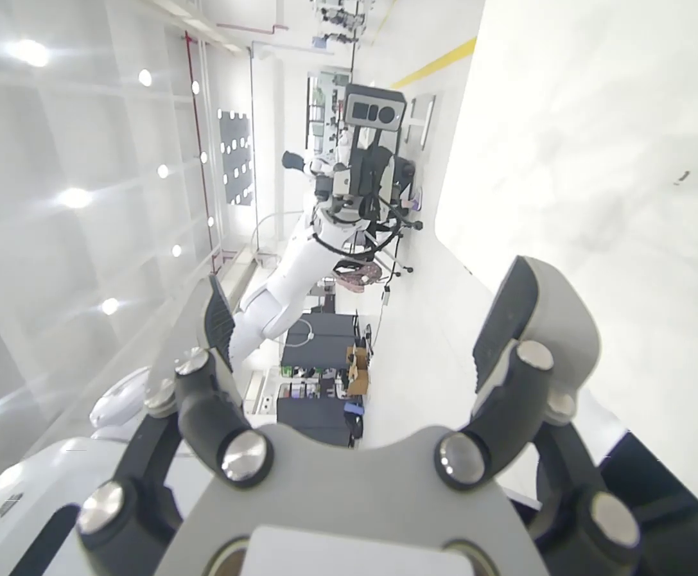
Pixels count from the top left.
Is it the point at (262, 91) or the point at (20, 99) that's farther from the camera? Reply in plain English.
The point at (262, 91) sits farther back.
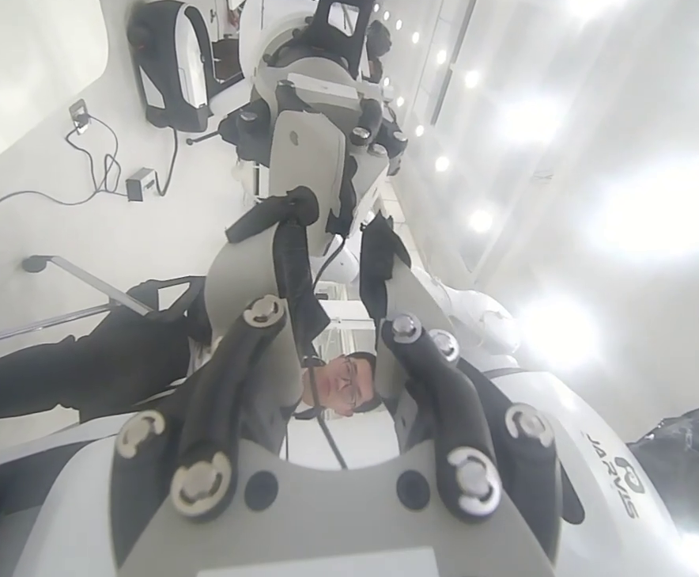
Is it the point at (32, 557) or the point at (152, 55) that's farther from the camera? Reply in plain English.
The point at (152, 55) sits farther back.
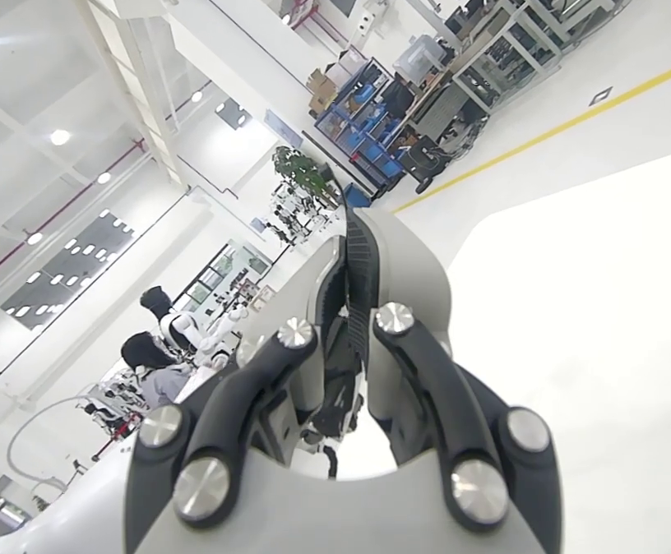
Is it the point at (532, 454) or the point at (379, 85) that's farther from the camera? Reply in plain English.
The point at (379, 85) sits farther back.
